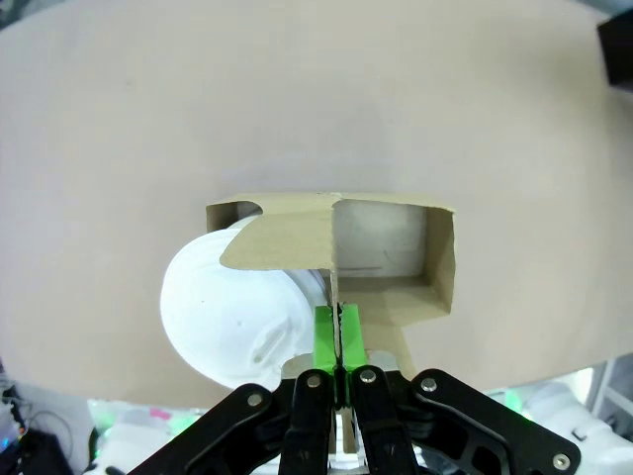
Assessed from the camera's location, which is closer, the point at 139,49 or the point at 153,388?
the point at 139,49

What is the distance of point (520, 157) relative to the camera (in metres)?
0.411

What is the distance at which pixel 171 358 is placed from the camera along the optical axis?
42.9 cm

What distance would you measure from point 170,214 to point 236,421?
14.35 inches

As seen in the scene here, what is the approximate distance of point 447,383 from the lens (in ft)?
0.320

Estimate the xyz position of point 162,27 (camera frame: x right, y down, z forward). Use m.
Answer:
(-0.203, -0.284, 0.383)

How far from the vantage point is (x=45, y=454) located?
1.354 m

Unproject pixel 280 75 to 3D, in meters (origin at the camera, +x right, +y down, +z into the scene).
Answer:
(-0.043, -0.199, 0.396)

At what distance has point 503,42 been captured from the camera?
39.3cm

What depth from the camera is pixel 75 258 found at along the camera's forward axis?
41.2cm

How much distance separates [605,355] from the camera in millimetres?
449

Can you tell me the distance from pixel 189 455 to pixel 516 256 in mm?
459

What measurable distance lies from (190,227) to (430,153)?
0.990ft

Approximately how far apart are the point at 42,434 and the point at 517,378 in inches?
95.57

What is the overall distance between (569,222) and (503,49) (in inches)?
10.14

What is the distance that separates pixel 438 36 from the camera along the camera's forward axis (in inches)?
15.44

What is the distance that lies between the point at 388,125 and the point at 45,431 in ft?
7.967

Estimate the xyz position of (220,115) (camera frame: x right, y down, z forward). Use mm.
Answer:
(-115, -152, 399)

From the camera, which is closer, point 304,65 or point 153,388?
point 304,65

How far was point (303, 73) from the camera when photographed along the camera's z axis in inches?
15.58
